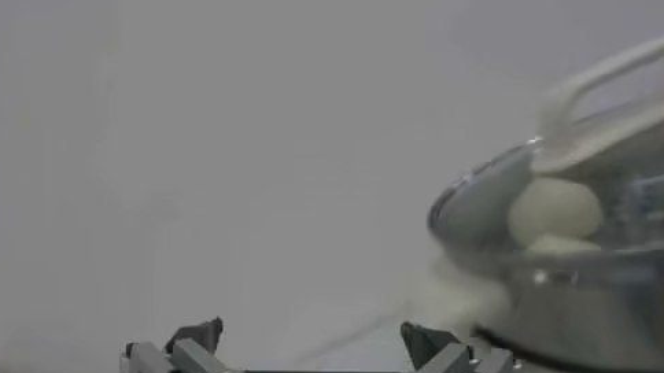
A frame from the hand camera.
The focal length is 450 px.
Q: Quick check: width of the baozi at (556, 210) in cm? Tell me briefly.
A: 4.9 cm
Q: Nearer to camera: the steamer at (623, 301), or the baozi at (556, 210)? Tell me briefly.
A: The steamer is nearer.
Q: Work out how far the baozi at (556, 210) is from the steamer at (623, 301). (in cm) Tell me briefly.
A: Straight line: 18.3 cm.
